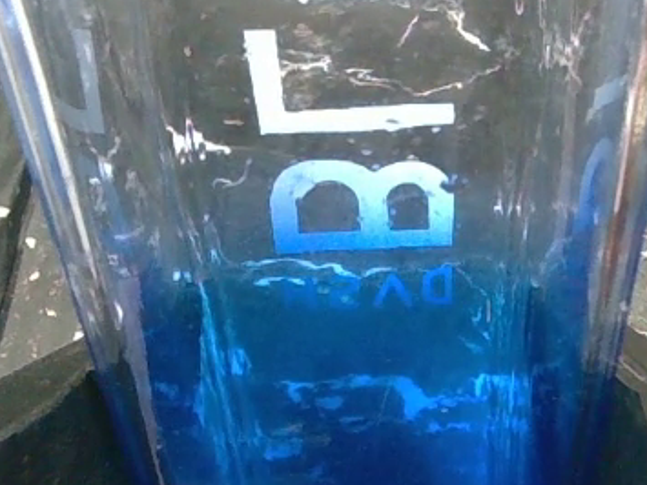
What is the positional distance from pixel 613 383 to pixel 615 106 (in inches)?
1.67

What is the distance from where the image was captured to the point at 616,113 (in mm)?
65

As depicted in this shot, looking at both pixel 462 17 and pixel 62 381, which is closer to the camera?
pixel 462 17

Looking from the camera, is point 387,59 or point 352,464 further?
point 352,464

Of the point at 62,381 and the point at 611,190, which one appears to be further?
the point at 62,381

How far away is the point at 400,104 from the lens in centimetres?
6.5

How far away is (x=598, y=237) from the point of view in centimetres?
7.3

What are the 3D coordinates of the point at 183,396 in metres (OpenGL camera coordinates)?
(-0.014, -0.016, -0.084)

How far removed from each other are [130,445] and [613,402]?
0.057 m

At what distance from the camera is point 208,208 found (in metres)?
0.071

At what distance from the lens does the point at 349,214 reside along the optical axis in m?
0.071

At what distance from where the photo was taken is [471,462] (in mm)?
89

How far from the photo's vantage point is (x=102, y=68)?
0.064 m

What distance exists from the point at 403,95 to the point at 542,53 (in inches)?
0.46

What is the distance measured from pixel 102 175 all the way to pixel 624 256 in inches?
1.95

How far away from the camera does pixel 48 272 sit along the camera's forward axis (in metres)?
0.286

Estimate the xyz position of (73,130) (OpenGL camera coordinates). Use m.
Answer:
(-0.021, 0.009, -0.067)

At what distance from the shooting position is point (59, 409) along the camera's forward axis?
8.7 centimetres

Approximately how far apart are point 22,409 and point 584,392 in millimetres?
60

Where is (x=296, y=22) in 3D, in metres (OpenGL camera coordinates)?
(-0.002, 0.017, -0.061)
